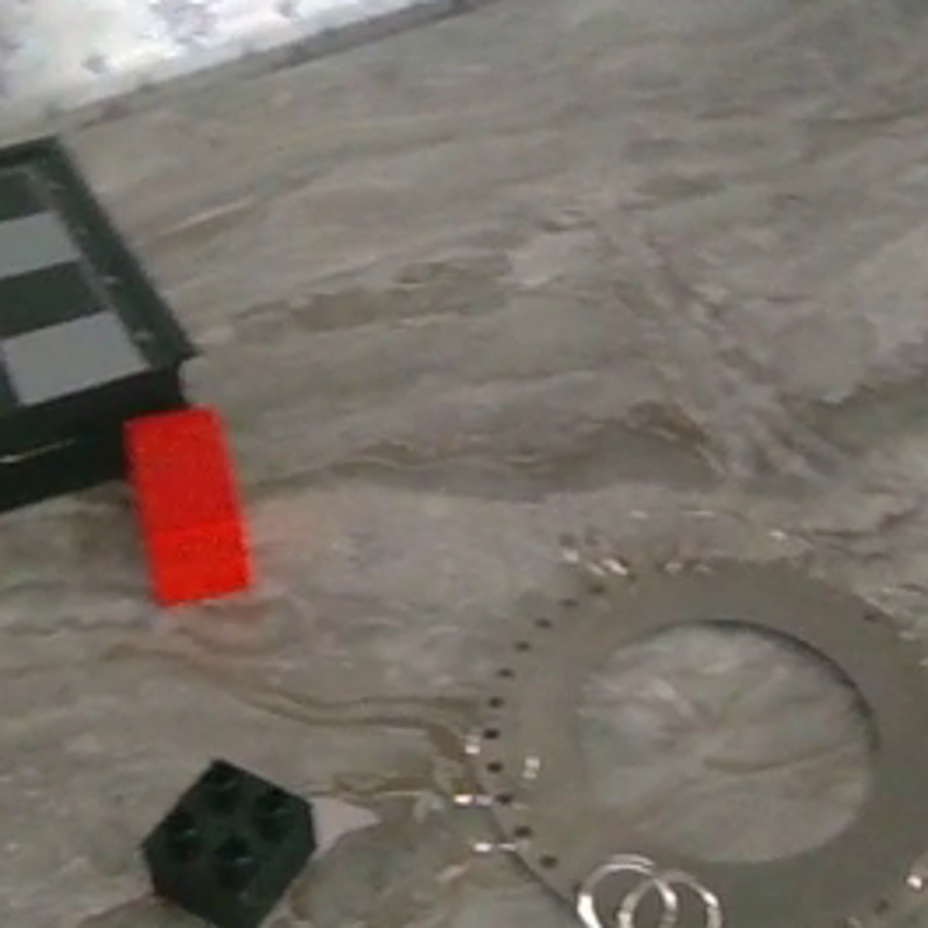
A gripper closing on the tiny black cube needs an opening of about three centimetres.
